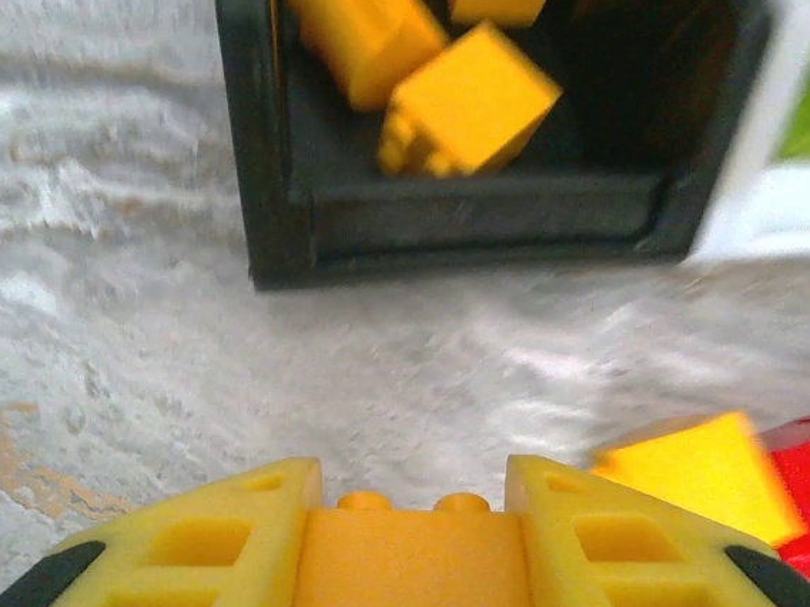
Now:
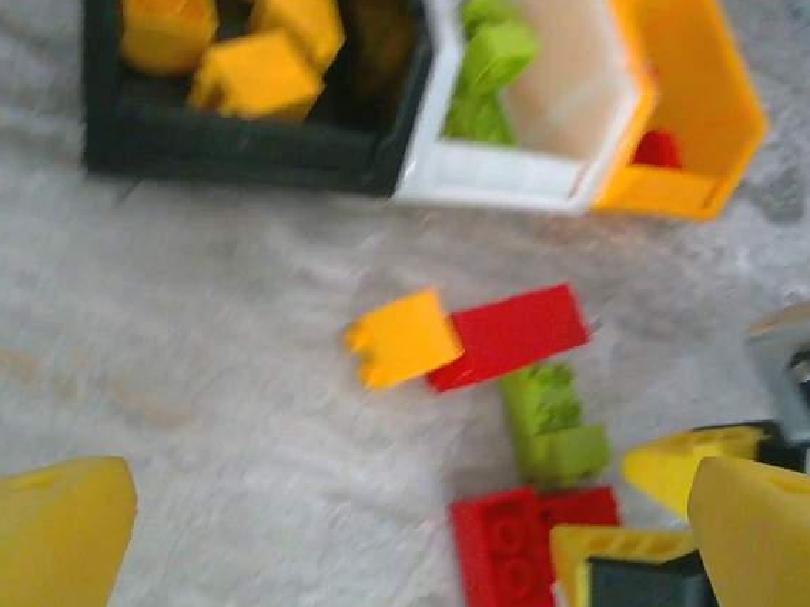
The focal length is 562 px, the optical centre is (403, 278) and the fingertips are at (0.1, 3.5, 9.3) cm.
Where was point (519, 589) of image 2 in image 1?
out of view
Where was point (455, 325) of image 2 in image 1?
[782, 474]
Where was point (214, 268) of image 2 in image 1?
[399, 376]
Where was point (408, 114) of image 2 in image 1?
[724, 132]
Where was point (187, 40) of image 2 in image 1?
[376, 66]
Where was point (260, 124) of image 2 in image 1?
[484, 181]
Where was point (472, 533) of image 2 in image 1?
out of view
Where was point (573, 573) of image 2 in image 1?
out of view
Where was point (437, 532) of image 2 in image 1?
out of view
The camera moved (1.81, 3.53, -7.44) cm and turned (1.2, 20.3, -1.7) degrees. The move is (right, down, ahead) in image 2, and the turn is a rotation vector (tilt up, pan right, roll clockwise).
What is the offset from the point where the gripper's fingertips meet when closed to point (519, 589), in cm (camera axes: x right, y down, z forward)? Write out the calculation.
Same point in image 1: out of view, so can't triangulate
Depth by eye ≈ 21.7 cm
Right of the camera = (x - centre x) * depth / focal length = (519 - 403) * 21.7 / 562 = 4.5 cm
Down from the camera = (y - centre y) * depth / focal length = (589 - 278) * 21.7 / 562 = 12.0 cm
From the fingertips = (right, down, depth) - fingertips = (4.5, 12.0, 21.7) - (0.1, 3.5, 9.3) = (4.4, 8.5, 12.4) cm
Between the fingers? no
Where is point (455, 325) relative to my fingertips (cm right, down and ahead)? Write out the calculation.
Same point in image 1: (782, 474)
Lens distortion: small
Corrected for the turn = (782, 474) rotated by (-1.2, -20.3, 1.7) degrees = (537, 465)
Parallax in y = 465 - 325 = 140 px
Pixels from centre = 465 - 278 = 187 px
Depth = (focal length * move down - pixels from centre * move ahead) / parallax = (562 * 3.53 - 187 * (-7.44)) / 140 = (1983.86 - (-1391.28)) / 140 = 3375.14 / 140 = 24.1 cm
Right of the camera = (x - centre x) * depth / focal length = (455 - 403) * 24.1 / 562 = 2.2 cm
Down from the camera = (y - centre y) * depth / focal length = (325 - 278) * 24.1 / 562 = 2.0 cm
From the fingertips = (right, down, depth) - fingertips = (2.2, 2.0, 24.1) - (0.1, 3.5, 9.3) = (2.1, -1.5, 14.8) cm
Between the fingers? no
